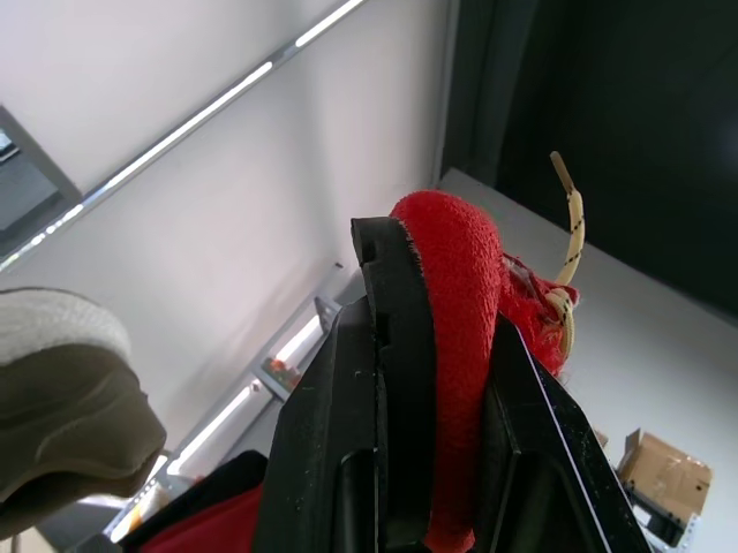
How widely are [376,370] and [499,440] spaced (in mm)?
20

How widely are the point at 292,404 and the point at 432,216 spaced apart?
42 millimetres

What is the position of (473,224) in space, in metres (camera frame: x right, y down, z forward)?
(0.018, -0.009, 0.082)

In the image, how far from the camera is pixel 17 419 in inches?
7.11

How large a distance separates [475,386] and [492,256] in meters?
0.024

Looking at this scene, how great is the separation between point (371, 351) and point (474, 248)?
0.083ft

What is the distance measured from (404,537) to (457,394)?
0.083 feet

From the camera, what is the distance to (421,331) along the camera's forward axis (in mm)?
72

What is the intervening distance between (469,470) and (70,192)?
1.127 meters

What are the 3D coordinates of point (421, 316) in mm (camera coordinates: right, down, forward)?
(8, 6, 73)

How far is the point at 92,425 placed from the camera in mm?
185

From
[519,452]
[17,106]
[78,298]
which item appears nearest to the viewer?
[519,452]

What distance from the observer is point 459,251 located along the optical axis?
0.077 metres

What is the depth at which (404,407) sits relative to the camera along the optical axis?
0.228 ft

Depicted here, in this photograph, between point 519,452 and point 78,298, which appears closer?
point 519,452

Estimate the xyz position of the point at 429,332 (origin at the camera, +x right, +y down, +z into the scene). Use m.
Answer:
(0.009, 0.009, 0.072)

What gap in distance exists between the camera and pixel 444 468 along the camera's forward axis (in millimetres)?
71

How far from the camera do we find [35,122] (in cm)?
86.7

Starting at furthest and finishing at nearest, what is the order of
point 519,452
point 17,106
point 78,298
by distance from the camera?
point 17,106
point 78,298
point 519,452

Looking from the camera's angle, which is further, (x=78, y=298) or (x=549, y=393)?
(x=78, y=298)

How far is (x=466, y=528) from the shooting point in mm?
74

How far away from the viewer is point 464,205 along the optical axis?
8.7cm

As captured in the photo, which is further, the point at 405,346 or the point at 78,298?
the point at 78,298
